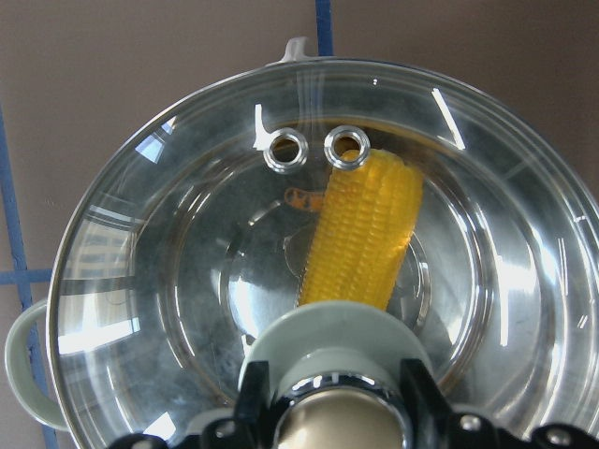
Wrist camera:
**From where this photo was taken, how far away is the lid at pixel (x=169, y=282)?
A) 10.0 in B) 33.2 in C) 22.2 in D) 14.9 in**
A) 10.0 in

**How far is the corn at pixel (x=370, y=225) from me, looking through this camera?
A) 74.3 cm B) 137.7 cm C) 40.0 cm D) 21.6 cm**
D) 21.6 cm

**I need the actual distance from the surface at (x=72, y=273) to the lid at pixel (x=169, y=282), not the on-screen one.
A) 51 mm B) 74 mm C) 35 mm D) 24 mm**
B) 74 mm

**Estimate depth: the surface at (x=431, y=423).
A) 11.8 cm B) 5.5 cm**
A) 11.8 cm

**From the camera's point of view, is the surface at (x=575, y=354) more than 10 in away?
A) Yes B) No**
B) No

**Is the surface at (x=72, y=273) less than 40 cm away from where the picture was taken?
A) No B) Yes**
B) Yes

